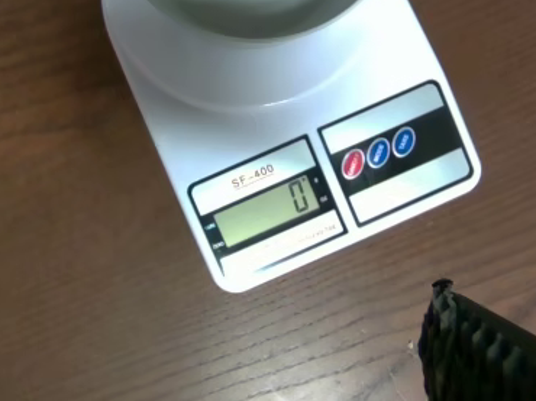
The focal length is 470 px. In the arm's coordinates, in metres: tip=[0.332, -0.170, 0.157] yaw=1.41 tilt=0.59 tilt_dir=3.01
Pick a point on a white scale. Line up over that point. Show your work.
White scale: pixel (309, 131)
Spot straight below the gripper: (208, 256)
Offset right in the image ≈ 0.051 m
Offset up in the image ≈ 0.064 m
Image right, in the arm's axes = (cos(yaw), sin(yaw)) = (cos(1.41), sin(1.41)) = (0.160, 0.987)
Image up, in the arm's axes = (-sin(yaw), cos(yaw)) = (-0.987, 0.160)
Move = offset right × image right + offset up × image up = 0.051 × (0.160, 0.987) + 0.064 × (-0.987, 0.160) = (-0.055, 0.061) m
Target = tip + move = (0.332, -0.170) + (-0.055, 0.061) = (0.277, -0.109) m
Distance to move = √((-0.055)² + 0.061²) = 0.082 m
Lined up before moving (within 0.02 m)? 0.082 ≥ 0.02, so no
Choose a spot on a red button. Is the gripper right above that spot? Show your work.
Red button: pixel (354, 161)
Spot straight below the gripper: (208, 256)
Offset right in the image ≈ 0.075 m
Offset up in the image ≈ 0.050 m
Image right, in the arm's axes = (cos(yaw), sin(yaw)) = (cos(1.41), sin(1.41)) = (0.160, 0.987)
Image up, in the arm's axes = (-sin(yaw), cos(yaw)) = (-0.987, 0.160)
Move = offset right × image right + offset up × image up = 0.075 × (0.160, 0.987) + 0.050 × (-0.987, 0.160) = (-0.037, 0.082) m
Target = tip + move = (0.332, -0.170) + (-0.037, 0.082) = (0.295, -0.088) m
Distance to move = √((-0.037)² + 0.082²) = 0.090 m
Lined up (within 0.02 m)? 0.090 ≥ 0.02, so no
